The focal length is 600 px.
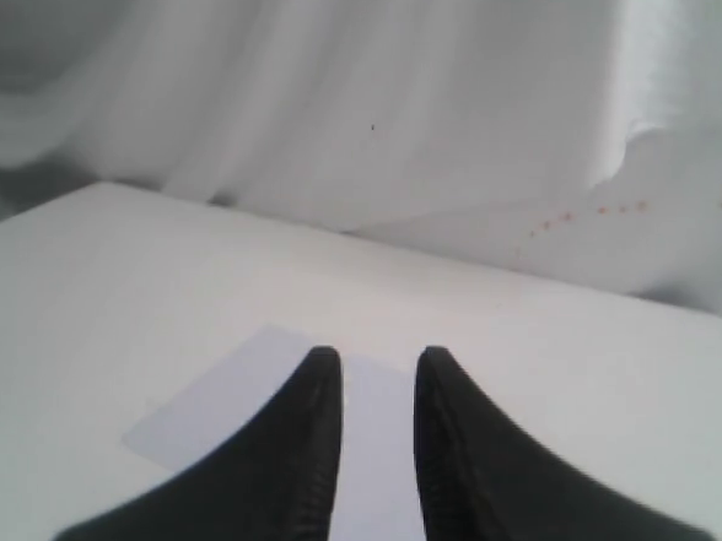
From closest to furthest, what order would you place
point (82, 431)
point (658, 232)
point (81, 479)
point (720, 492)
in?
point (720, 492) < point (81, 479) < point (82, 431) < point (658, 232)

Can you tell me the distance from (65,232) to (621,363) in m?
0.87

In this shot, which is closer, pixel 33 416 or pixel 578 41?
pixel 578 41

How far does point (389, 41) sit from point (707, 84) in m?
0.33

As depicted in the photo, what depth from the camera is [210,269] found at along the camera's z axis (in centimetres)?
86.9

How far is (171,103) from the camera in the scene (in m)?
0.96

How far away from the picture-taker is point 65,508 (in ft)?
1.73

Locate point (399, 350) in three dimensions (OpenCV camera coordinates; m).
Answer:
(0.043, 0.089, 0.673)

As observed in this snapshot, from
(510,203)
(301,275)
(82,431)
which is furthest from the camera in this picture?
(301,275)

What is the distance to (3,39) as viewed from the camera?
110.4 centimetres

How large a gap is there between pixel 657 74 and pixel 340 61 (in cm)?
36.2

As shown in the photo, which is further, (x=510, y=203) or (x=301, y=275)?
(x=301, y=275)

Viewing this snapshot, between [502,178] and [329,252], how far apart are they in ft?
0.94

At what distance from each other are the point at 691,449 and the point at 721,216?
24.5 centimetres

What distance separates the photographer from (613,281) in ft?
2.38

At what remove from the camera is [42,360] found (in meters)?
0.71

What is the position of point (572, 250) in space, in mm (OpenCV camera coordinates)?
(256, -24, 729)

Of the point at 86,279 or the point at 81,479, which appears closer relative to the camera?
the point at 81,479

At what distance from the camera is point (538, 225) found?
734 mm

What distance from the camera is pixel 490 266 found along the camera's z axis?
0.81m

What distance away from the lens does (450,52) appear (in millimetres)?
659

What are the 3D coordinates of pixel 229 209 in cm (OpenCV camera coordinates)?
(-22.7, -10.6, 104.4)

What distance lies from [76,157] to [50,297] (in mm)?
458
